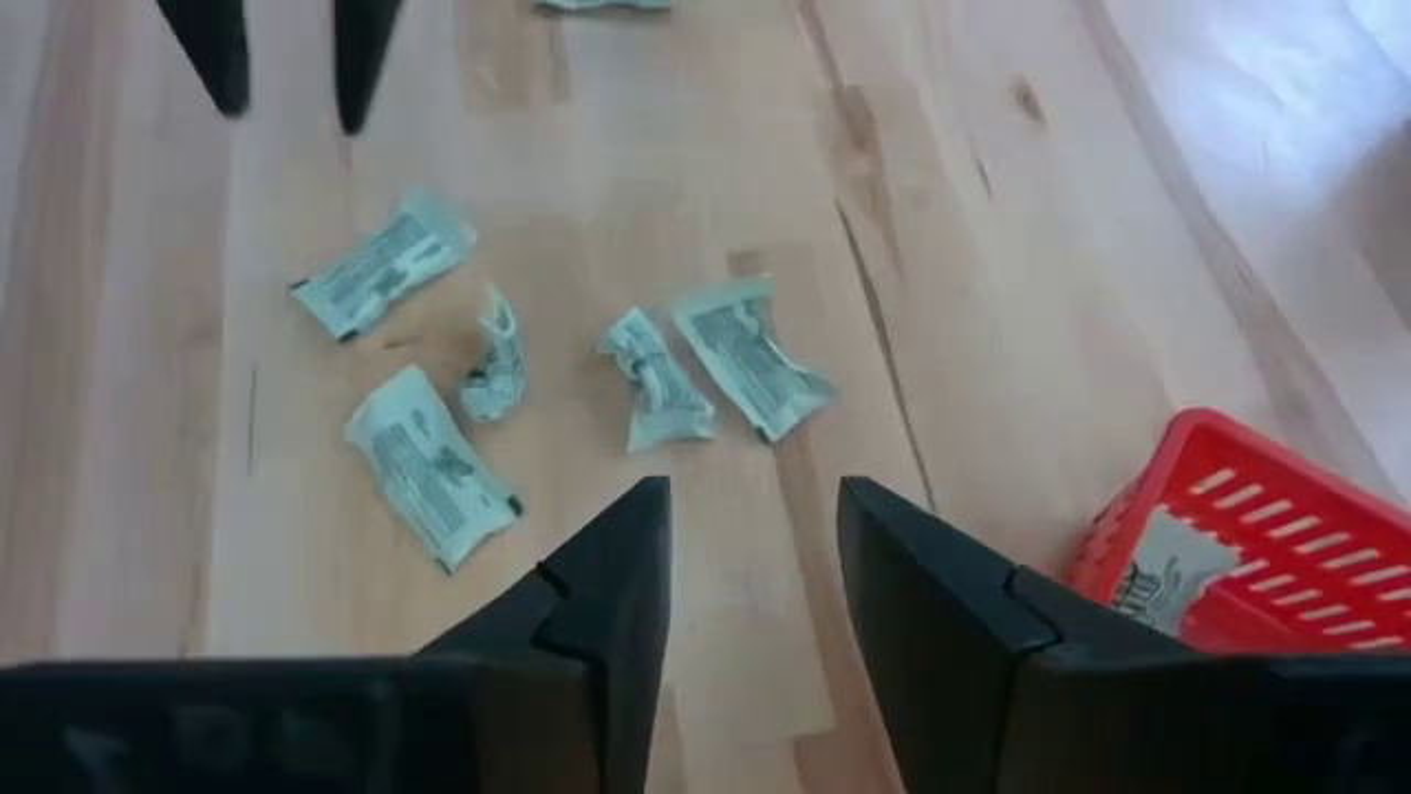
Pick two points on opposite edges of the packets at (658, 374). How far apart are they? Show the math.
Actual size ~ 4.3 cm
Endpoints: (644, 313), (673, 440)
Apparent size = sqrt((673 - 644)**2 + (440 - 313)**2) = 130 px
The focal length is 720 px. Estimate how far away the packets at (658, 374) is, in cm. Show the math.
Depth = focal length * actual size / apparent size = 720 * 4.3 / 130 = 23.8 cm
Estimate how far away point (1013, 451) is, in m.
0.224
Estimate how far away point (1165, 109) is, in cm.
27.0
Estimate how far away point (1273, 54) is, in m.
0.278
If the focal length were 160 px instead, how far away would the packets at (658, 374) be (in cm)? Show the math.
Depth = focal length * actual size / apparent size = 160 * 4.3 / 130 = 5.3 cm
